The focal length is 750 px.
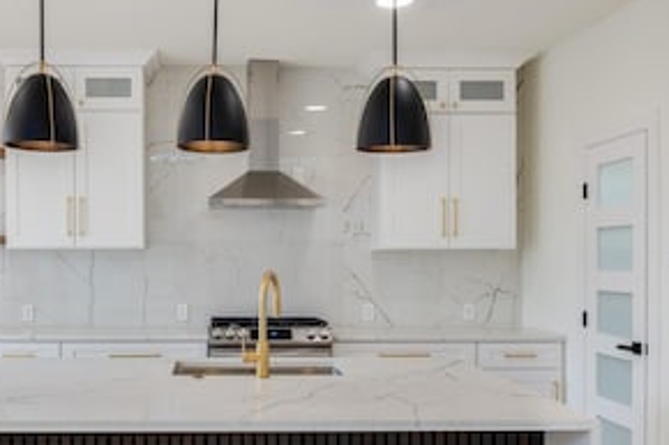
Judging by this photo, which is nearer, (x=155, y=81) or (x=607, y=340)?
(x=607, y=340)

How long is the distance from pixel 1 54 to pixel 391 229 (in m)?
2.67

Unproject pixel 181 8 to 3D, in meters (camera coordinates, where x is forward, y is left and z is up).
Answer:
(3.86, 0.80, 1.10)

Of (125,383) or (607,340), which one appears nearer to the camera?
(125,383)

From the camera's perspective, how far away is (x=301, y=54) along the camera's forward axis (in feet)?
15.8

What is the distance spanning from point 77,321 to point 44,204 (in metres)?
0.86

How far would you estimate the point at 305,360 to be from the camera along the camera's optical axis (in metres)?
3.40

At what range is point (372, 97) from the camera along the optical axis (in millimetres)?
2742

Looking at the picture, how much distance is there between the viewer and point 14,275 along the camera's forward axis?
188 inches

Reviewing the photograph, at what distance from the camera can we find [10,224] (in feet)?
14.6

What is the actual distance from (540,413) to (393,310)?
303 centimetres

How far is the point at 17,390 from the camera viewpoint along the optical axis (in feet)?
7.47

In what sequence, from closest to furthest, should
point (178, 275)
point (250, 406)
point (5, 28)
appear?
1. point (250, 406)
2. point (5, 28)
3. point (178, 275)

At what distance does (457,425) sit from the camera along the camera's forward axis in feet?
6.90

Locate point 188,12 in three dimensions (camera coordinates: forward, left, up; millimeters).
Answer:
(3941, 778, 1094)

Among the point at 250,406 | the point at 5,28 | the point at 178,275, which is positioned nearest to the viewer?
the point at 250,406

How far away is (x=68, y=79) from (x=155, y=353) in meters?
1.80

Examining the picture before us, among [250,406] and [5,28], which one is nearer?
[250,406]

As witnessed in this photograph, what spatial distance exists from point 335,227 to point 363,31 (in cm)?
136

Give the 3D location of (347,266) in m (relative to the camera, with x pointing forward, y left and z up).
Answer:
(5.16, -0.07, -0.31)

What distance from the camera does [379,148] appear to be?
2692mm

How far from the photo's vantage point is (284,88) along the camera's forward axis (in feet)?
16.8

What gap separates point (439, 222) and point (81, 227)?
227cm
